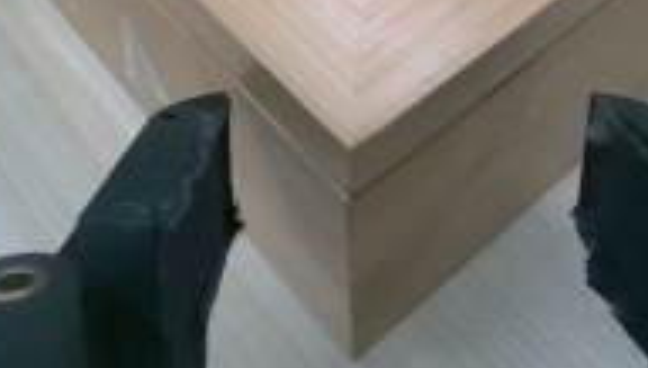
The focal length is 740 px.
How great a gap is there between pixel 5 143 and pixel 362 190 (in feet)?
0.44

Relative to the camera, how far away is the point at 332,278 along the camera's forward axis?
10.8 cm

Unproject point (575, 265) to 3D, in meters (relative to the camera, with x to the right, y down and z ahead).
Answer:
(0.056, 0.018, 0.165)

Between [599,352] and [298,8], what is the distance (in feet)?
0.35

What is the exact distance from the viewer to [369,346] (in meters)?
0.16

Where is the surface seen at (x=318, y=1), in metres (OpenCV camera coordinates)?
(-0.001, -0.023, 0.091)

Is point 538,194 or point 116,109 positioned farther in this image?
point 116,109

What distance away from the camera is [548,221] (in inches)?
6.68

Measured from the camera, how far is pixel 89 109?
18.9 centimetres

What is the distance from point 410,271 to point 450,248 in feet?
0.05

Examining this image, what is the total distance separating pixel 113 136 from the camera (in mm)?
185

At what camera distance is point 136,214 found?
0.07 metres

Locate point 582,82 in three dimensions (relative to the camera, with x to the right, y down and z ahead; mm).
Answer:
(40, -16, 110)

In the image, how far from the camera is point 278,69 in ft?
0.29

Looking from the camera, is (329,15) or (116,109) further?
(116,109)

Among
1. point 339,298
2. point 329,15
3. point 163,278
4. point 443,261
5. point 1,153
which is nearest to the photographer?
point 163,278

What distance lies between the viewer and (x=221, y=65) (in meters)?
0.09

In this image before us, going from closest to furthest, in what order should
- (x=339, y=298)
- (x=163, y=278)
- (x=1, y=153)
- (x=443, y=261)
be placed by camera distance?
(x=163, y=278) → (x=339, y=298) → (x=443, y=261) → (x=1, y=153)

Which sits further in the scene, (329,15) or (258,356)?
(258,356)

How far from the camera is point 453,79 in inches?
3.43

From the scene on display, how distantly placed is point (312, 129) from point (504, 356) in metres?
0.09

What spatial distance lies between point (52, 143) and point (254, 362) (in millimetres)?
76

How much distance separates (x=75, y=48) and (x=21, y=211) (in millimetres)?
48
